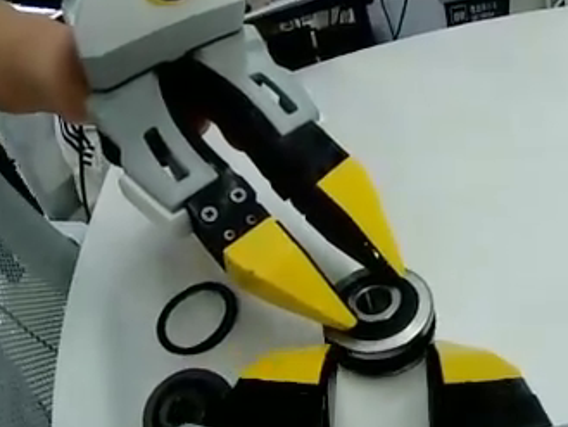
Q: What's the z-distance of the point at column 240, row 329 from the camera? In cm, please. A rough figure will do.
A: 16 cm
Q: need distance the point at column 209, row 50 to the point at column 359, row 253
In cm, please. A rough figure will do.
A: 11 cm
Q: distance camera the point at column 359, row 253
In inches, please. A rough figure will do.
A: 5 in
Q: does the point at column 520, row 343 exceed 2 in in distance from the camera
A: Yes
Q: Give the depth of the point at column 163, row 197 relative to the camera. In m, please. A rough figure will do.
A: 0.12 m
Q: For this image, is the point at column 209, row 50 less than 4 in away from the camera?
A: No
